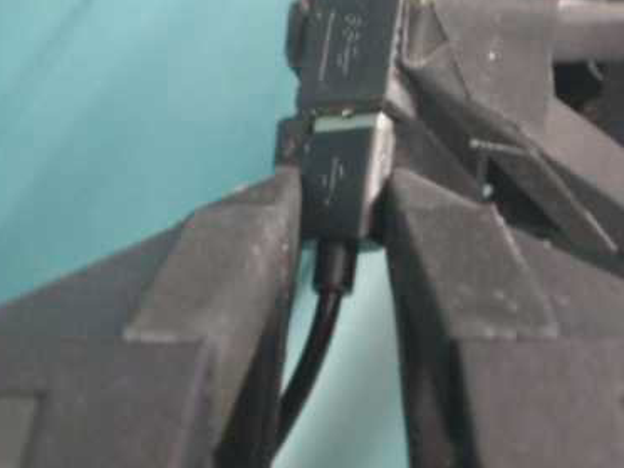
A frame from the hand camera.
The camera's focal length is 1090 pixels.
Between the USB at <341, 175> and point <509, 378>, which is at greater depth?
The USB at <341, 175> is further away.

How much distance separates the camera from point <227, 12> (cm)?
42.8 cm from the camera.

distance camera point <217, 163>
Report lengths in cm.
Approximately 46.0 cm.

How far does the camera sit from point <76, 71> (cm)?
34.7 cm.

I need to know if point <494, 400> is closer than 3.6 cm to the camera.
nope

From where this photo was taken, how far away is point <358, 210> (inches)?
6.3 in.

